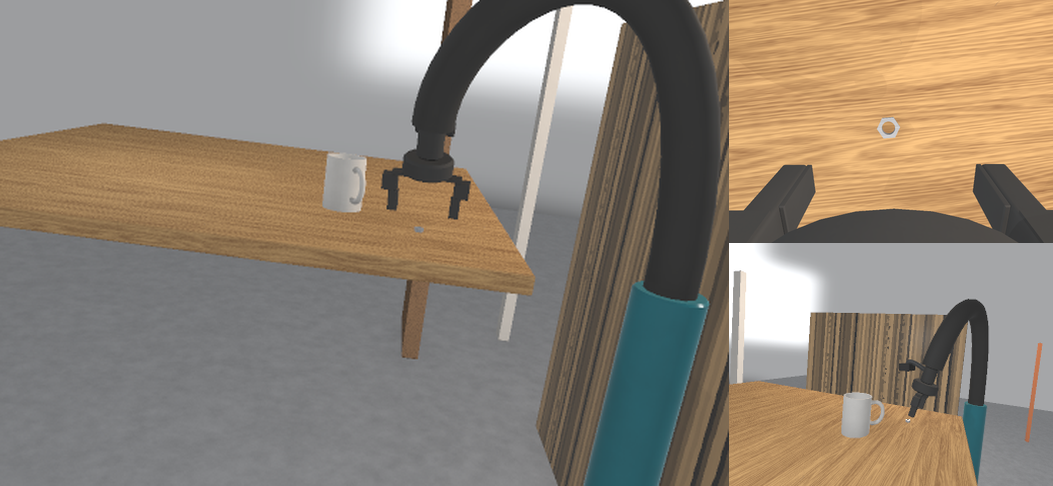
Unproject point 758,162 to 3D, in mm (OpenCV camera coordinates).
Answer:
(-89, 28, 157)

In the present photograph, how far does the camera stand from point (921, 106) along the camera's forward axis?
15.3 cm

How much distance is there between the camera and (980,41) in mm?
149

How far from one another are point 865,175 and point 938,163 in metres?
0.050

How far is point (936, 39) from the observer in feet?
0.490

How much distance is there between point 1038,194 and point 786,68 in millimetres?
188

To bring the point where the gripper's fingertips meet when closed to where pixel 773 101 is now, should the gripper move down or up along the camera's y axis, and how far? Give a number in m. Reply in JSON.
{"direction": "up", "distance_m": 0.042}

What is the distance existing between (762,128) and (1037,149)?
0.604 ft

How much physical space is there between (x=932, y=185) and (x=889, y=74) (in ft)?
0.262

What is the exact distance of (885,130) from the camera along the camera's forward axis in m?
0.154

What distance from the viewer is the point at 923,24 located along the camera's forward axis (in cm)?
14.8

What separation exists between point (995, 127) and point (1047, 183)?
53mm

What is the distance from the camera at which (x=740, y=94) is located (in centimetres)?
15.3

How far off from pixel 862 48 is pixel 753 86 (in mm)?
75

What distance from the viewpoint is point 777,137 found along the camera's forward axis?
0.155 metres

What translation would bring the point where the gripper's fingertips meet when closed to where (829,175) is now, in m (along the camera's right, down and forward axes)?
(-0.043, 0.007, 0.038)

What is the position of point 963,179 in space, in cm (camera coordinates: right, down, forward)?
(4.9, 3.9, 15.7)

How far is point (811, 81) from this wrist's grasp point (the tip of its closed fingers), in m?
0.084

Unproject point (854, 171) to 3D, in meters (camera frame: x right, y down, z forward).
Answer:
(-0.025, 0.034, 0.157)

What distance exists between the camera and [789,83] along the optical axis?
0.498ft

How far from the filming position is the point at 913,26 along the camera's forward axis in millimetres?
149
